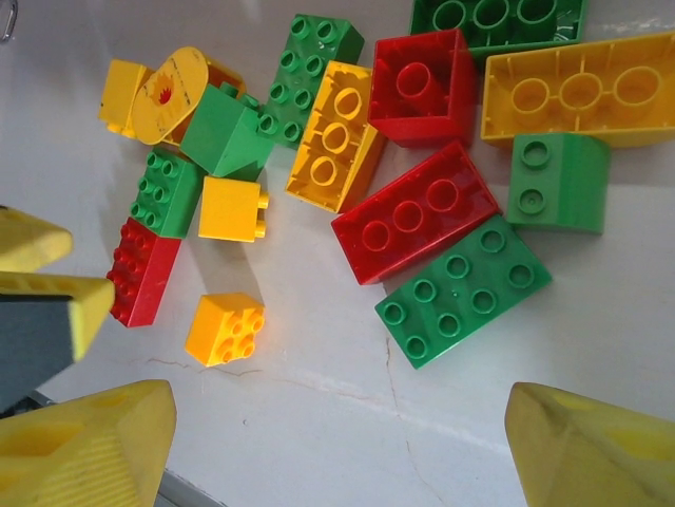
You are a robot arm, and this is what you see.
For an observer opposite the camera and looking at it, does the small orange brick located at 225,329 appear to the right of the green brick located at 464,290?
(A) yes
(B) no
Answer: A
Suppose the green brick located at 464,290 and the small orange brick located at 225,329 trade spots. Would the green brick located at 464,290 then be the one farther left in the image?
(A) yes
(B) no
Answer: A
